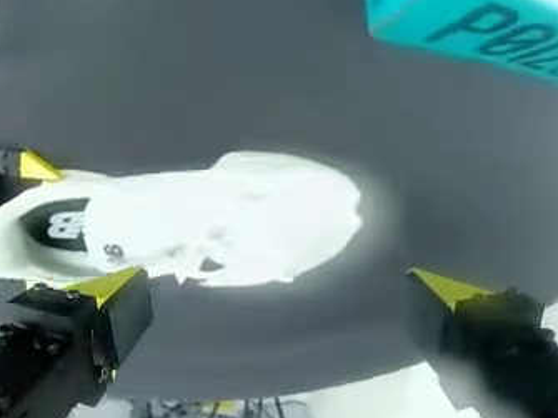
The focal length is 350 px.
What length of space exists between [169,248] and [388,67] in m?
0.26

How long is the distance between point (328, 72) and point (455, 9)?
0.431ft

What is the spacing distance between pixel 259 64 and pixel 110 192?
0.17m

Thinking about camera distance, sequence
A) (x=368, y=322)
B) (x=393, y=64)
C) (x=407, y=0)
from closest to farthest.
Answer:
(x=407, y=0) → (x=393, y=64) → (x=368, y=322)

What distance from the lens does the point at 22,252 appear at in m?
0.21

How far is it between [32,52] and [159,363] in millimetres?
328

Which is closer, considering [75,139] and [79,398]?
[79,398]

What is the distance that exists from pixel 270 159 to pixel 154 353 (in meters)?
0.22

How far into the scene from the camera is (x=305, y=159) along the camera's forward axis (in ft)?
1.02

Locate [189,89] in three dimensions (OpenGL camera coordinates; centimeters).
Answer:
(-7.9, 10.2, -28.6)

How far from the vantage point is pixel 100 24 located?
0.26m

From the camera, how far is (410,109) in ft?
1.06

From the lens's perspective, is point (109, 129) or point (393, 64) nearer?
point (109, 129)

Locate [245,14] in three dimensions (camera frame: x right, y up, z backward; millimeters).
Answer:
(-31, 176, -285)

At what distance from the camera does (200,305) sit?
31.4 centimetres

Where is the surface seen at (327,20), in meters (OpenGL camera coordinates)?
(0.047, 0.178, -0.299)

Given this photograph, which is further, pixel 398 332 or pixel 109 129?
pixel 398 332

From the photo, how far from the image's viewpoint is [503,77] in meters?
0.34

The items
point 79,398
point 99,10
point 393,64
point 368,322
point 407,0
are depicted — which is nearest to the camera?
point 79,398

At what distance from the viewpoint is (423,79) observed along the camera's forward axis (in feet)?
1.06

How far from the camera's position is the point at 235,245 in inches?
9.13

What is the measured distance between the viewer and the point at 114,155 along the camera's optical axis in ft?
0.93
